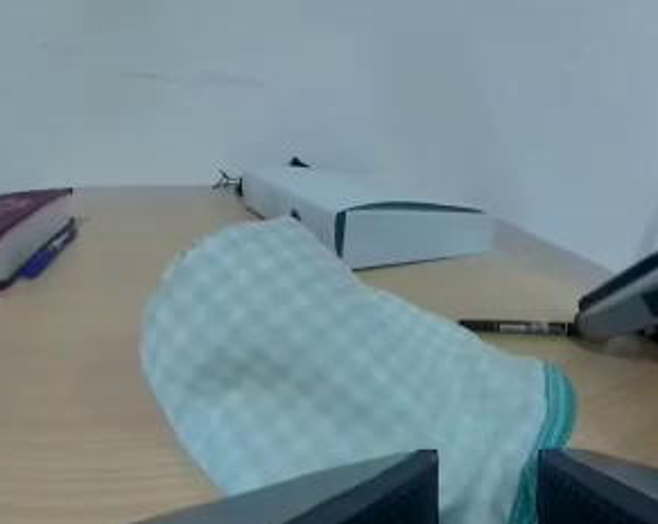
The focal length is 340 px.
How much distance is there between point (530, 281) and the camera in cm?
34.5

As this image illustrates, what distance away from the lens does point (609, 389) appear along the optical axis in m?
0.16

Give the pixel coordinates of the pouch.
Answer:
(326, 367)

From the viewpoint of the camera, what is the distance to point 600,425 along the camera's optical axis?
0.13m

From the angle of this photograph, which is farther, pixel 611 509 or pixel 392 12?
pixel 392 12

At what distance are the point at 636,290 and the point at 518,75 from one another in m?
0.84

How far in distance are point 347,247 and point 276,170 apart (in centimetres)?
29.3

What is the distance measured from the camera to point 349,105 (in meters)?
0.76

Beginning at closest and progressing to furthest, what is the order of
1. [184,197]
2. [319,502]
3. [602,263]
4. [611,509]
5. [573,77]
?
[611,509] < [319,502] < [184,197] < [573,77] < [602,263]

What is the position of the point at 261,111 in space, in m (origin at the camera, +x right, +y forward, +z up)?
(-0.156, 0.747, 0.311)

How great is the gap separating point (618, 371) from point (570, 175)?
0.97 m

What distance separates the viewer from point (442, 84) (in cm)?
76.0

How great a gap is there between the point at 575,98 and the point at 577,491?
1.13m

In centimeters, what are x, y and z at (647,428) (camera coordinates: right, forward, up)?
(16.8, 12.0, -9.7)

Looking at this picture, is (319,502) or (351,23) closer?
(319,502)

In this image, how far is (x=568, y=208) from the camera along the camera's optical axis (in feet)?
3.04

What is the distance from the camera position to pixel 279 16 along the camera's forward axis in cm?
68.0

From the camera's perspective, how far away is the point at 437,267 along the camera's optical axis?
0.37m
